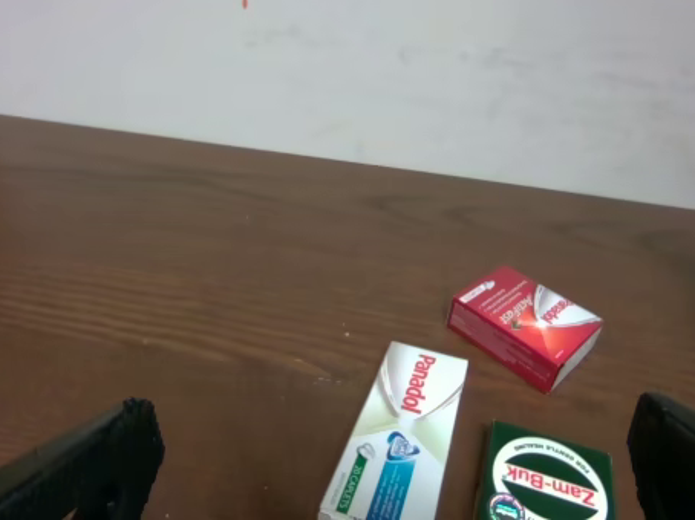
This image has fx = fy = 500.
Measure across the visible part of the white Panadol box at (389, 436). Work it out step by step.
Actual size ≈ 4.9 cm
Edge pixels: (354, 429), (447, 449)
Size in pixels = √((447 − 354)² + (449 − 429)²) = 95 px
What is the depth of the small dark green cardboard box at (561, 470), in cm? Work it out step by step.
Actual size ≈ 6.8 cm
Edge pixels: (484, 470), (611, 470)
Size in pixels = 611 − 484 = 127 px
Distance = focal length × actual size / size in pixels = 500 × 6.8 / 127 = 26.8 cm
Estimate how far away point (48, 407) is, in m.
0.279
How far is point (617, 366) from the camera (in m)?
0.361
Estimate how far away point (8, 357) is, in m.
0.306
